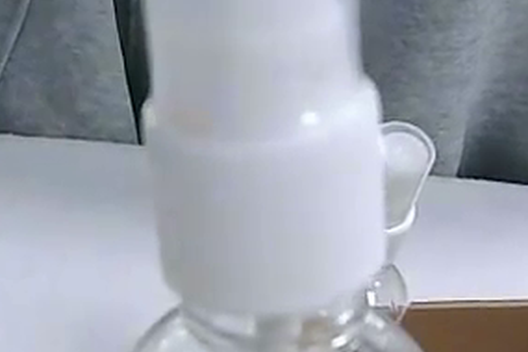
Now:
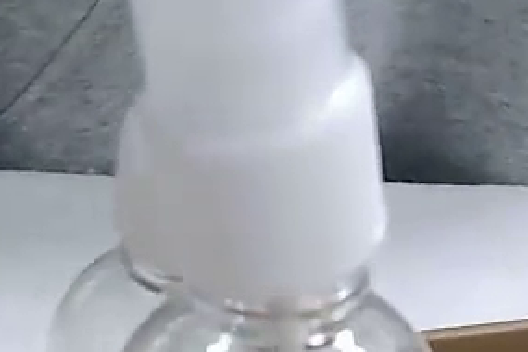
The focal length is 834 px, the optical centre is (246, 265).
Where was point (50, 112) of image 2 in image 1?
hidden
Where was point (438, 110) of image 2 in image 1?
[527, 127]
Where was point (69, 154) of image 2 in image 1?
hidden
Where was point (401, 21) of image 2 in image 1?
[502, 63]
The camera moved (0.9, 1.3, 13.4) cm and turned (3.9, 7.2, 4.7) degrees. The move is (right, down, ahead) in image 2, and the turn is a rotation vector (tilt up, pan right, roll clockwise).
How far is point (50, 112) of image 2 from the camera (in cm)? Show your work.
Match in image 1: hidden, so can't triangulate
Estimated depth ≈ 37.4 cm
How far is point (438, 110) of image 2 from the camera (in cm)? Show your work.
Match in image 1: (527, 127)
Lens distortion: small
With the camera's turn undone = (527, 127) rotated by (-3.9, -7.2, -4.7) degrees = (403, 171)
Disparity in y = 171 - 110 = 61 px
Pixels from centre = 171 - 265 = -94 px
Depth = (focal length * move down - pixels from centre * move ahead) / disparity = (834 * 1.3 - (-94) * 13.4) / 61 = (1084.2 - (-1259.6)) / 61 = 2343.8 / 61 = 38.4 cm
